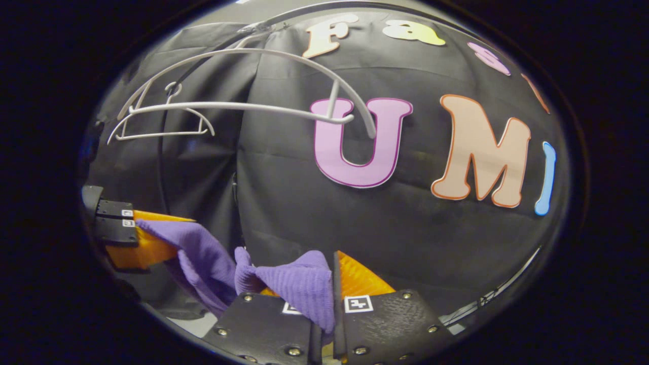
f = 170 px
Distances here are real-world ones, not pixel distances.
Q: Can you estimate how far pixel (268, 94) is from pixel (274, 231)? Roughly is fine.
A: 65 cm
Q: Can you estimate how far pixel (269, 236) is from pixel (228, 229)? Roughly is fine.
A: 24 cm
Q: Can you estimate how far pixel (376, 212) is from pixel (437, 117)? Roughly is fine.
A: 35 cm
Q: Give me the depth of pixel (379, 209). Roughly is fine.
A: 45 cm
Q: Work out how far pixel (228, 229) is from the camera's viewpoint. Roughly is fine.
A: 66 cm
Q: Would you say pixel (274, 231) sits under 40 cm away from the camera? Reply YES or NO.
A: NO
